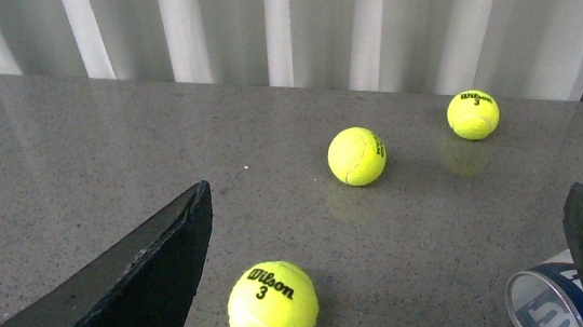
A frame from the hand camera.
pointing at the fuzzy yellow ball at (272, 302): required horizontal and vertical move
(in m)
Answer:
Pointing the fingers straight at the fuzzy yellow ball at (272, 302) calls for a shift of 0.060m left and 0.201m down.
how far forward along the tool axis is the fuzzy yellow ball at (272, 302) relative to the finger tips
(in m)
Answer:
Moving straight along its axis, the tool tip reaches the level of the fuzzy yellow ball at (272, 302) after 0.118m.
